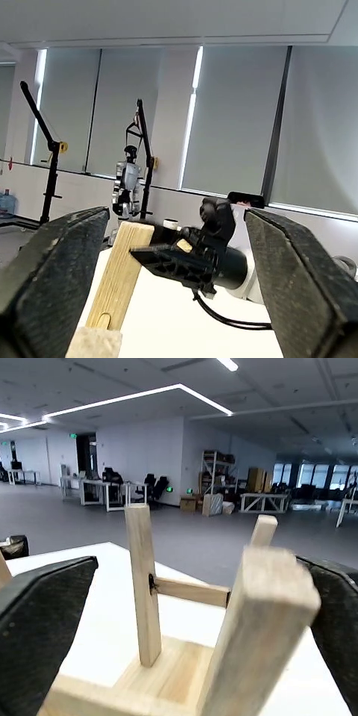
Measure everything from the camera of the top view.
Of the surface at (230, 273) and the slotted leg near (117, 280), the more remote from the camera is the surface at (230, 273).
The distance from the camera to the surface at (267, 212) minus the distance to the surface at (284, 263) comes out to 25 millimeters.
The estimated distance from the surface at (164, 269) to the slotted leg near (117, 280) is 45 millimeters.
